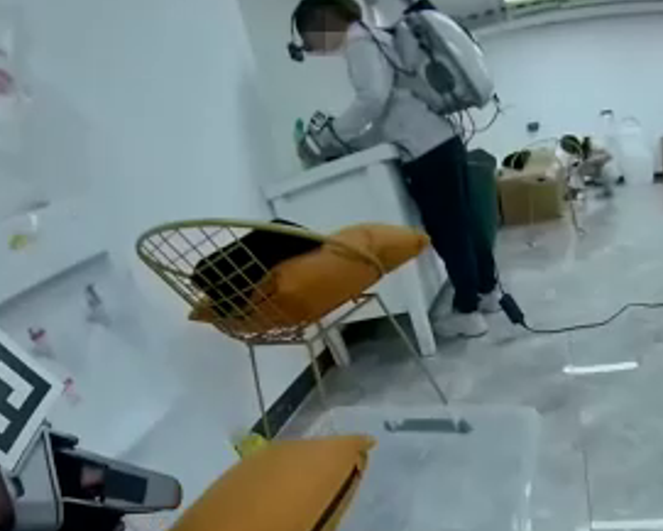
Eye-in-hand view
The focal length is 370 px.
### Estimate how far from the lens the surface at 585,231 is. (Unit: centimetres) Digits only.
240.7

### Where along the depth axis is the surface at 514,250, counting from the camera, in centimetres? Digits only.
242.8

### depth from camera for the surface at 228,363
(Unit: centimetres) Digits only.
117.6

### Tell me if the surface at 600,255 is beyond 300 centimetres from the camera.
nope

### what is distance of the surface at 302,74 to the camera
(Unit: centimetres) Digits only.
208.7

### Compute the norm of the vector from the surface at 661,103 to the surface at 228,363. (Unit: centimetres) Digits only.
581.0

